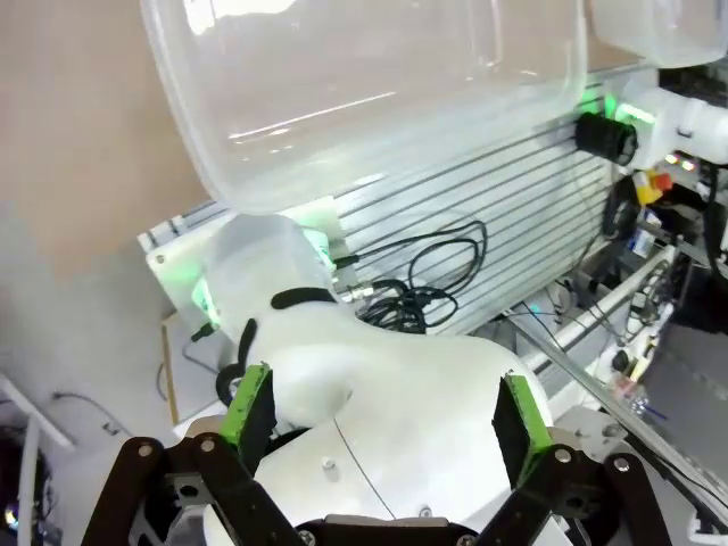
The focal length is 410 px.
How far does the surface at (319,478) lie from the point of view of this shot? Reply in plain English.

Depth: 217 mm.

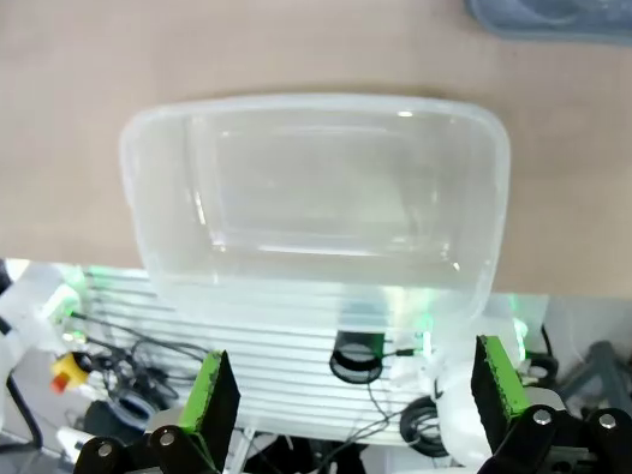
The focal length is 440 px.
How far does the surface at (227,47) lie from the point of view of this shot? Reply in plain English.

Depth: 407 mm.

